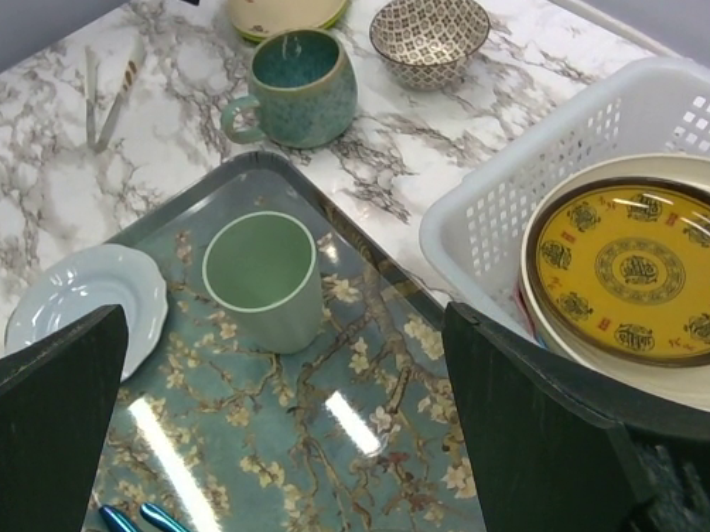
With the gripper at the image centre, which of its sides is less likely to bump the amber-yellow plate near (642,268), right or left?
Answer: left
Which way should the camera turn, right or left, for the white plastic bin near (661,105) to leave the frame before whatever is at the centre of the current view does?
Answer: left
